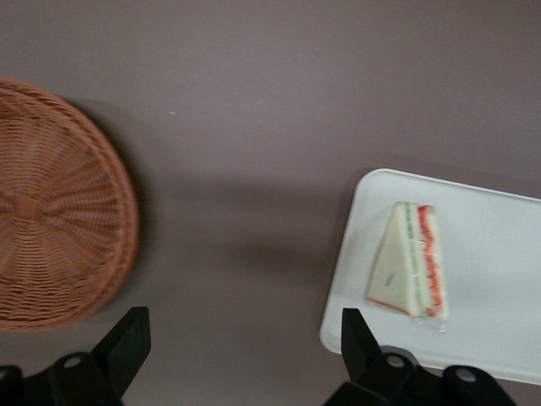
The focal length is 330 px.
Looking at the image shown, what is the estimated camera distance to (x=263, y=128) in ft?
1.316

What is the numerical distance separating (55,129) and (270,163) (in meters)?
0.258

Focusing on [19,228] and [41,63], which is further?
[19,228]

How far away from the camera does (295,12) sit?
37.5cm

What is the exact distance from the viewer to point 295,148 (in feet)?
1.336

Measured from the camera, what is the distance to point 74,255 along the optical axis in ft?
1.366

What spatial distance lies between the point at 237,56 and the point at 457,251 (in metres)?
0.380

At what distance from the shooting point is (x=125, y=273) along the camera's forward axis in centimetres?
37.8

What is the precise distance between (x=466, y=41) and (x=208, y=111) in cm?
31.7

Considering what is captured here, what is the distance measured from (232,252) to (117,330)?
309 millimetres

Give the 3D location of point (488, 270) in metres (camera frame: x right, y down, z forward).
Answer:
(0.296, 0.086, 0.448)

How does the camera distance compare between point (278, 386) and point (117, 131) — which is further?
point (278, 386)

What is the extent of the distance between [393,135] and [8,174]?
0.473 meters

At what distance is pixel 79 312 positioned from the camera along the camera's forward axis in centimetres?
38.9

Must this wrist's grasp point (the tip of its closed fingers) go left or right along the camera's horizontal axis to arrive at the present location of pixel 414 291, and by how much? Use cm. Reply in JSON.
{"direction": "right", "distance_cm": 16.7}

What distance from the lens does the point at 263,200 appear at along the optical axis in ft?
1.379

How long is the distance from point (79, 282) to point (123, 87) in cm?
25.0

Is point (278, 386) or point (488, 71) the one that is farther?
point (278, 386)

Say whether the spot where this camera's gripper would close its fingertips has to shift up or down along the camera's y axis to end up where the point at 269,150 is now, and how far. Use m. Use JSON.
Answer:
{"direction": "up", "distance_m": 0.122}

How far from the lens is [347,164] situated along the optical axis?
413mm

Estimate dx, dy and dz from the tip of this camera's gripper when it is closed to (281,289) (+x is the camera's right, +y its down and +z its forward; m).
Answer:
(0.023, 0.060, 0.284)

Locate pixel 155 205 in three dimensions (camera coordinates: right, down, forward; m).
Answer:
(-0.149, -0.003, 0.417)

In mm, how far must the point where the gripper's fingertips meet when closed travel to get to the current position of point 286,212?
267

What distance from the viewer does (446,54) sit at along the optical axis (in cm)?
38.8

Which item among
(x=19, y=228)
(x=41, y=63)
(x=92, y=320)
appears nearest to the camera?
(x=41, y=63)

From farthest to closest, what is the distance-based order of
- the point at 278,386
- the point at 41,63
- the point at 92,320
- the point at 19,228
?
1. the point at 278,386
2. the point at 92,320
3. the point at 19,228
4. the point at 41,63

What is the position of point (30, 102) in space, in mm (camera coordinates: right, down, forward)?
(-257, -111, 346)
